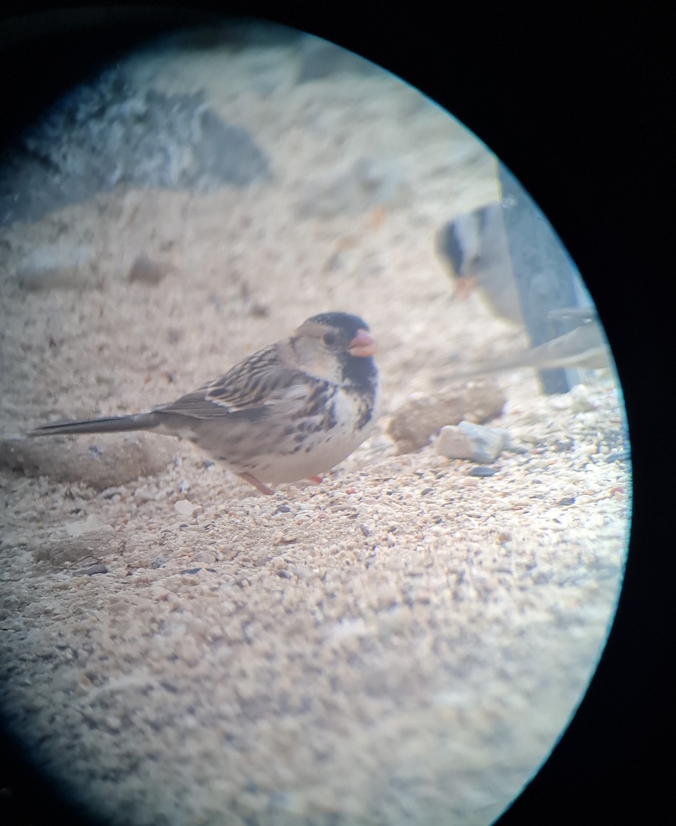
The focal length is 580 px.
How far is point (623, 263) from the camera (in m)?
0.228
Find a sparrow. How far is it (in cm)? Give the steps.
Location: (273, 406)
Endpoints: (28, 433), (375, 379)
Size in the image = sqrt((375 - 28)^2 + (433 - 379)^2) = 351 px
Physical size: about 18.5 cm
Depth = focal length * physical size / size in the image = 580 * 18.5 / 351 = 30.6 cm
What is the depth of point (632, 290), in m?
0.229
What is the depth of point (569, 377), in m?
0.260
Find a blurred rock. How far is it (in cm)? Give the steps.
Location: (444, 412)
Endpoints: (389, 434), (501, 389)
Size in the image = sqrt((501 - 389)^2 + (434 - 389)^2) = 121 px
Physical size: about 5.9 cm
Depth = focal length * physical size / size in the image = 580 * 5.9 / 121 = 28.3 cm
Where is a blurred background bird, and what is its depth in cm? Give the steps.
Location: (499, 293)
Endpoints: (444, 224), (580, 367)
Size in the image = sqrt((580 - 444)^2 + (367 - 224)^2) = 197 px
Physical size: about 9.1 cm
Depth = focal length * physical size / size in the image = 580 * 9.1 / 197 = 26.8 cm
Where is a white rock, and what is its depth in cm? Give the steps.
Location: (470, 442)
Endpoints: (435, 441), (504, 443)
Size in the image = sqrt((504 - 435)^2 + (443 - 441)^2) = 69 px
Physical size: about 3.4 cm
Depth = focal length * physical size / size in the image = 580 * 3.4 / 69 = 28.6 cm
